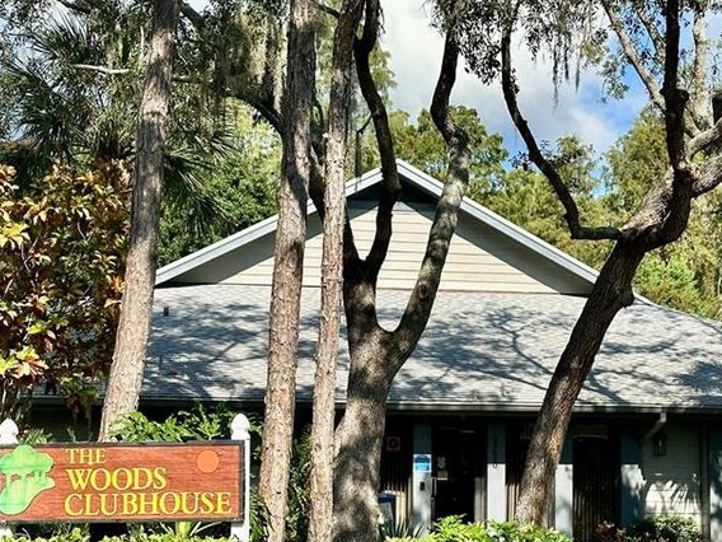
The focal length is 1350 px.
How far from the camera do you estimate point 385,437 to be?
22720mm

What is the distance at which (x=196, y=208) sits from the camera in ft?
77.4

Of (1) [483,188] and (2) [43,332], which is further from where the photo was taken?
(1) [483,188]

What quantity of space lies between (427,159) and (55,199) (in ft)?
119

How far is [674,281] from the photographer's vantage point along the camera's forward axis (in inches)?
1950

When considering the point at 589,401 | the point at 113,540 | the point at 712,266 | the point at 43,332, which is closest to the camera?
the point at 113,540

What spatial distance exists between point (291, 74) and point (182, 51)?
711 centimetres

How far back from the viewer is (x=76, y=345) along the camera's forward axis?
16274 mm

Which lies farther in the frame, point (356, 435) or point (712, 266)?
point (712, 266)

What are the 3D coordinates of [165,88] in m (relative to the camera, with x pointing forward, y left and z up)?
(14.79, 2.09, 1.96)

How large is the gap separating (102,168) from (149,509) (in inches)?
278

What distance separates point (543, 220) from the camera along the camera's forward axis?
4834 cm

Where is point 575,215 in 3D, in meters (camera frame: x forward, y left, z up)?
(18.06, -2.87, 0.74)

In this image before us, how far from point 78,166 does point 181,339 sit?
424cm

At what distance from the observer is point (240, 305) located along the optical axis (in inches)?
993

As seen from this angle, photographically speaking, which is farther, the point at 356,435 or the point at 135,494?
the point at 356,435

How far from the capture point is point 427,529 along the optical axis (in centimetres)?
2157

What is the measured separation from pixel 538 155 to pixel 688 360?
7.72 meters

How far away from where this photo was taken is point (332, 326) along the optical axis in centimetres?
1180

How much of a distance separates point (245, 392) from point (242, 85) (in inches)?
194

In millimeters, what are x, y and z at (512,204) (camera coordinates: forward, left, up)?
(50015, -5622, 2467)

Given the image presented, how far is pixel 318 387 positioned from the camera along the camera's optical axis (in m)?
11.8

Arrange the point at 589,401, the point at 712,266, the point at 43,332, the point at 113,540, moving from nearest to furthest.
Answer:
the point at 113,540 < the point at 43,332 < the point at 589,401 < the point at 712,266
